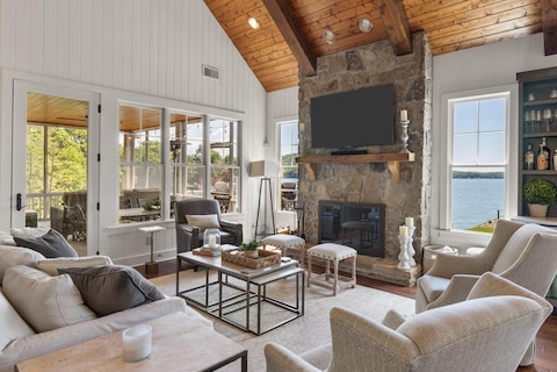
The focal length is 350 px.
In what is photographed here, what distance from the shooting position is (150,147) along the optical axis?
17.5ft

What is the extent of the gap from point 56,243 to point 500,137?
459 centimetres

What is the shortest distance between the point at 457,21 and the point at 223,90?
3741 mm

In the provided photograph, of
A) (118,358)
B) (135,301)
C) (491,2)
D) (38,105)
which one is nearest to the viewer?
(118,358)

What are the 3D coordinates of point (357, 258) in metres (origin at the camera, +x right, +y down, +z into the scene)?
(1.09, 0.98, 4.73)

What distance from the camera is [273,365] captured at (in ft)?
4.80

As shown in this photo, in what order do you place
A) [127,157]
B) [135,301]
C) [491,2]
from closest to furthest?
[135,301]
[491,2]
[127,157]

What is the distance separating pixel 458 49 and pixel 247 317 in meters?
4.01

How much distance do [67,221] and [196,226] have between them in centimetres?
155

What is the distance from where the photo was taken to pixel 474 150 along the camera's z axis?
4.24 m

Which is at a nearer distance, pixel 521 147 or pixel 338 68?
pixel 521 147

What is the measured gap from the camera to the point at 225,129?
6259 millimetres

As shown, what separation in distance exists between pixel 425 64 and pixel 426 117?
675 millimetres

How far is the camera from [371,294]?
387 centimetres

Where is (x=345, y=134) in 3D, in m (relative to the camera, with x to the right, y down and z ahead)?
(0.98, -0.76, 5.02)

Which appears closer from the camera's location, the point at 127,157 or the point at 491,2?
the point at 491,2

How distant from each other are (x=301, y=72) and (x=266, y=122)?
1.47m

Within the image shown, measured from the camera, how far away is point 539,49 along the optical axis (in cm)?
365

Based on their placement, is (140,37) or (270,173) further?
(270,173)

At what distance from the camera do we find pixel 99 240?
478cm

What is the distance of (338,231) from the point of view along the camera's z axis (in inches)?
206

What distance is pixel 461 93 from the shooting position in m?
4.22

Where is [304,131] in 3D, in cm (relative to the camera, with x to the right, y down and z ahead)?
(44, -89, 565)
